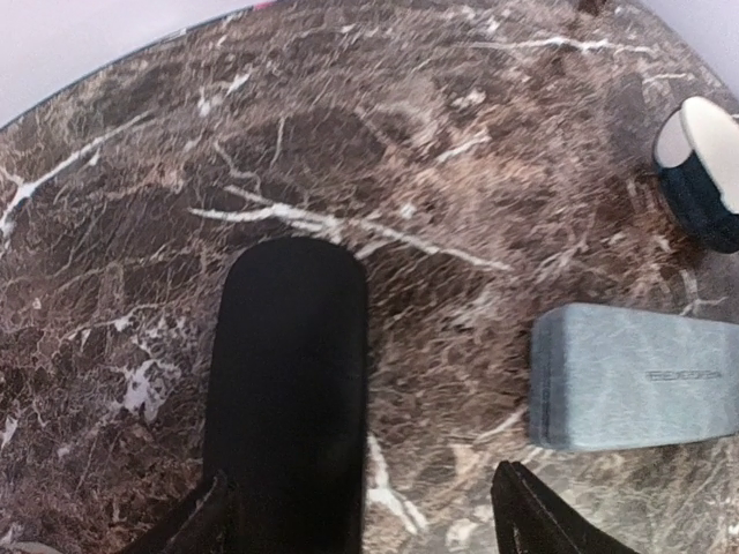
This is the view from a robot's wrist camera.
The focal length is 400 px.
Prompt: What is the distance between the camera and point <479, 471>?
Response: The depth is 16.1 cm.

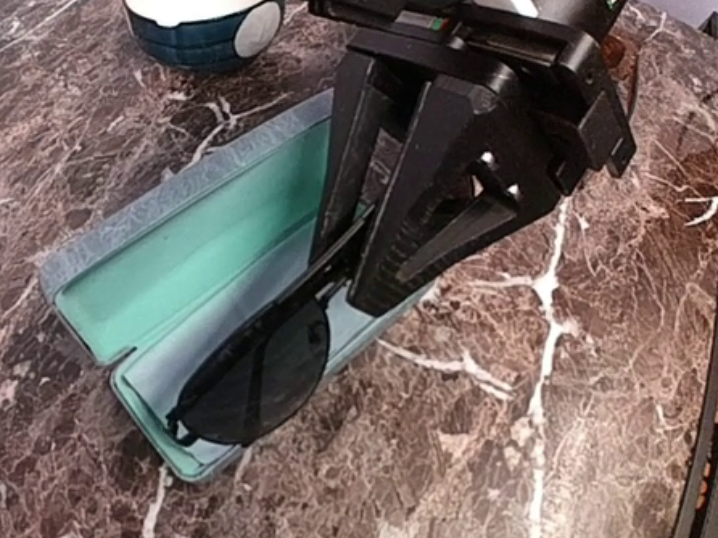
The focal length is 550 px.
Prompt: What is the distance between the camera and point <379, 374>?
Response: The depth is 26.0 cm.

